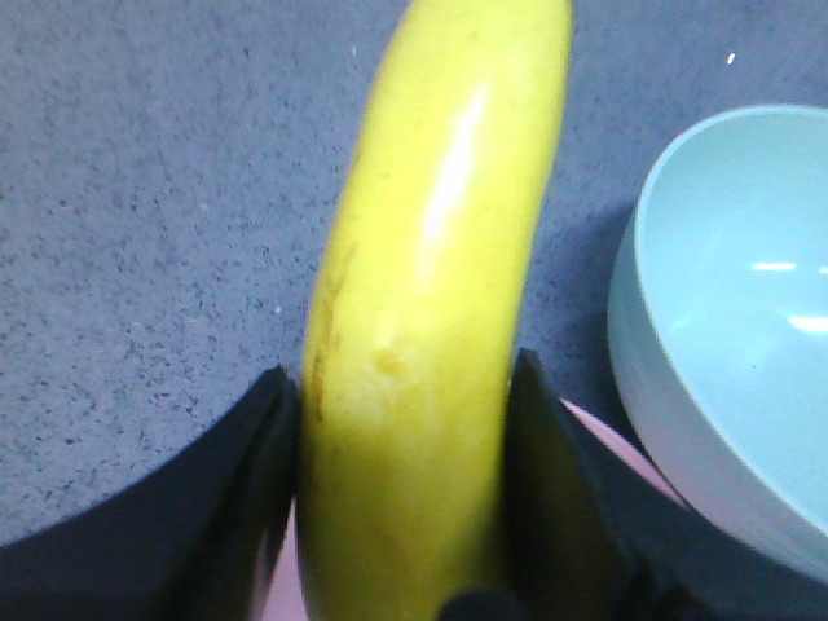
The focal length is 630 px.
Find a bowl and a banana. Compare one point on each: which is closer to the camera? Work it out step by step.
Bowl: at (717, 320), depth ≈ 32.0 cm
Banana: at (409, 342), depth ≈ 9.9 cm
Compare the depths: 9.9 < 32.0
Closer to the camera: banana
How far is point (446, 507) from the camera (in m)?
0.101
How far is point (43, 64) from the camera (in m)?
0.350
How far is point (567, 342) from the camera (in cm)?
31.1
